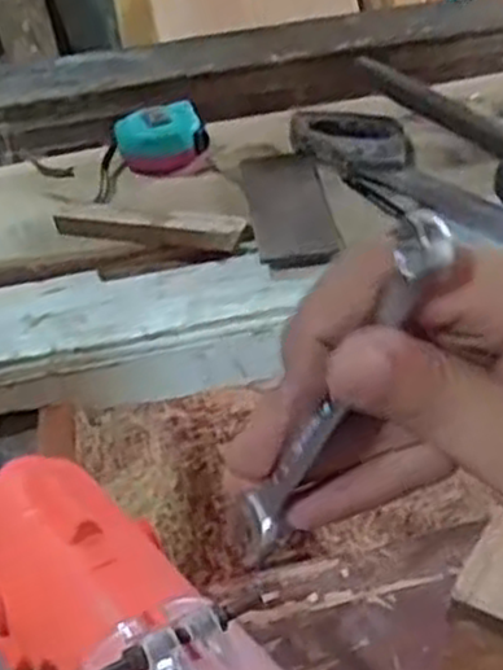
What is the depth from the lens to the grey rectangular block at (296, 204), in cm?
76.9
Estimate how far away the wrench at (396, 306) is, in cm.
26.2
